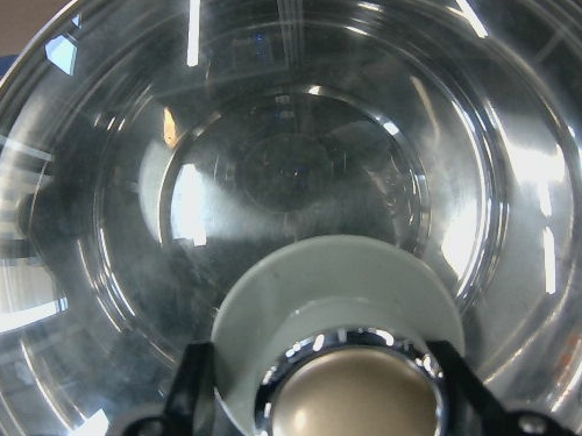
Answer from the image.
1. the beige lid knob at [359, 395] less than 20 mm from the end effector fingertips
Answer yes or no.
No.
